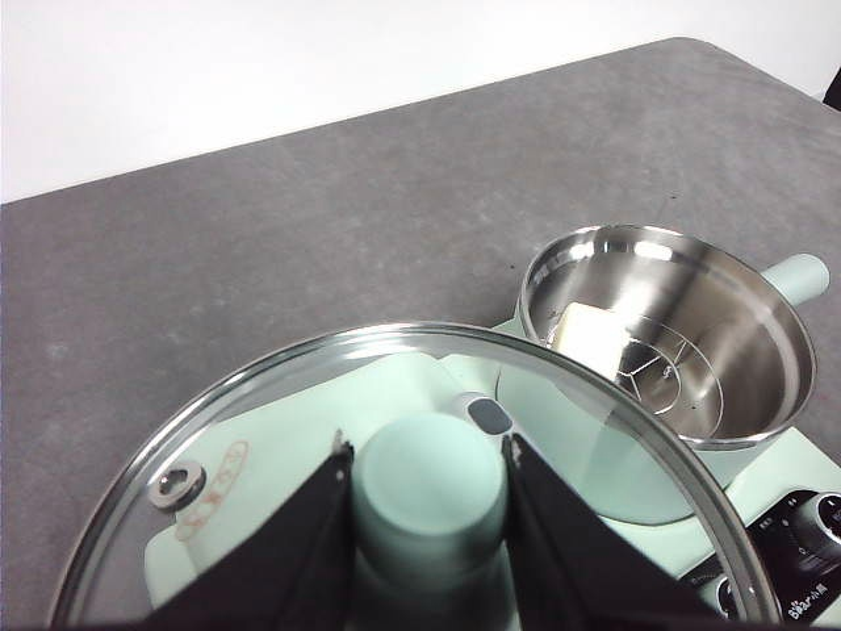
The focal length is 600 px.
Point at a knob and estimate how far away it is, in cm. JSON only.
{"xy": [816, 525], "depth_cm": 32.5}
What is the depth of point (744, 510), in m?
0.346
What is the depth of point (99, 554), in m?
0.159
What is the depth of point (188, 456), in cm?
19.2
